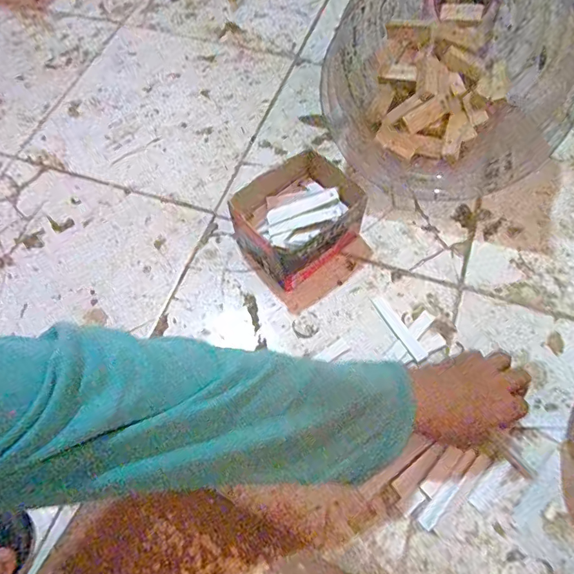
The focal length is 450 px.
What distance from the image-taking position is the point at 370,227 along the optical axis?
528 mm

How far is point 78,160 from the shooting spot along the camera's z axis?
1.932 feet

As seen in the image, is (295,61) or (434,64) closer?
(434,64)

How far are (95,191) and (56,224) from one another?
6.3cm

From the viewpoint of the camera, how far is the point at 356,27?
1.783 feet

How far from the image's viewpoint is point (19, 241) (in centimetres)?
53.1

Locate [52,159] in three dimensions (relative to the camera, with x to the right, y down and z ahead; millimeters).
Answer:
(-306, -166, 587)

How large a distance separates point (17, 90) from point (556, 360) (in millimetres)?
775

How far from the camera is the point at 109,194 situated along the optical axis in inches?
22.15

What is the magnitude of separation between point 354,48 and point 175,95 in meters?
0.256

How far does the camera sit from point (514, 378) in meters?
0.391

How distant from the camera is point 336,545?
387 millimetres

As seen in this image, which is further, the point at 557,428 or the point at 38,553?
the point at 557,428

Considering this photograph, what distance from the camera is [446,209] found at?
1.769 feet

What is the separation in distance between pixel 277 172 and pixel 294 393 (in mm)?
282

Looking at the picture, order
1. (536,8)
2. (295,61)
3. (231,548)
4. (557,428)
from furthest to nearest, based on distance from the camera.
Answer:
1. (295,61)
2. (536,8)
3. (557,428)
4. (231,548)

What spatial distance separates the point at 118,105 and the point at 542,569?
706mm

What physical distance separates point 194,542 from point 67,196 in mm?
422

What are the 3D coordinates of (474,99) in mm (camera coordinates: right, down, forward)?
(233, -233, 561)

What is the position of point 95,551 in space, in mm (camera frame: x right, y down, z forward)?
(-156, 216, 368)

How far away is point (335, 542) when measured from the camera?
1.274ft

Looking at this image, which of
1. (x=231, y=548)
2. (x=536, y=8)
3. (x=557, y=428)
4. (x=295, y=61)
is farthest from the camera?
(x=295, y=61)
